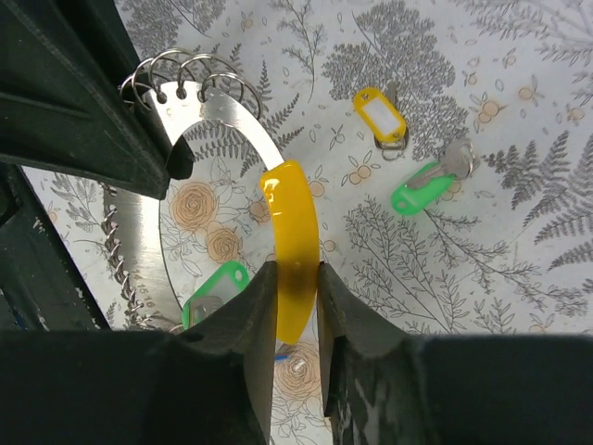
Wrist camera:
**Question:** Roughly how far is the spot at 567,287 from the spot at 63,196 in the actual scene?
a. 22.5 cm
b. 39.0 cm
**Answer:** b. 39.0 cm

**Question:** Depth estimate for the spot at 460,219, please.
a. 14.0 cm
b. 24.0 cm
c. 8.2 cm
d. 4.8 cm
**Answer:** b. 24.0 cm

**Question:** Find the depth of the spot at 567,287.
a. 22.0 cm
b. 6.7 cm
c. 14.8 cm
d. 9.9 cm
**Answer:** a. 22.0 cm

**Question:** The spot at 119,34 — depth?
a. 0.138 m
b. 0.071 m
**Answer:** a. 0.138 m

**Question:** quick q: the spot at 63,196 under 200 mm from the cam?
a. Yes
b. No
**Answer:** b. No

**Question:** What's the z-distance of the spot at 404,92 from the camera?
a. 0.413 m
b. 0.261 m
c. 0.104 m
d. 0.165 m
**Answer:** b. 0.261 m

